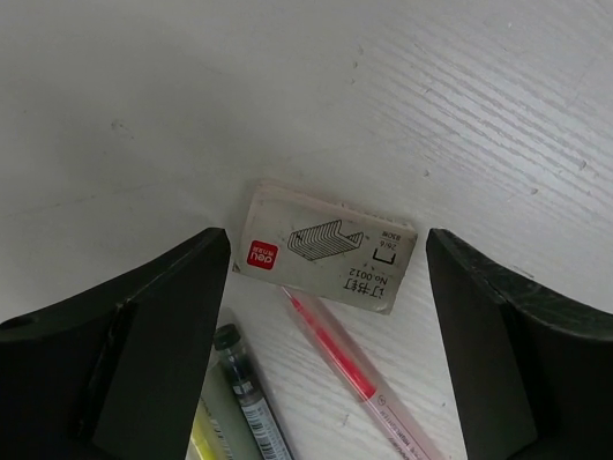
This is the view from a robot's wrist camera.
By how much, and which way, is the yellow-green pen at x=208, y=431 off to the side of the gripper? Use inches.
left: 1.7
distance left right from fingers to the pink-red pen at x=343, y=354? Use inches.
right: 0.2
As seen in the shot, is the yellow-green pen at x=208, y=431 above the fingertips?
no
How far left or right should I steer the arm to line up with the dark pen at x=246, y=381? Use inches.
left: 1.1
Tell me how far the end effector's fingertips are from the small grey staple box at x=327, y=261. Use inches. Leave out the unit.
0.3
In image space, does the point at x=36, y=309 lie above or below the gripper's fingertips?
below
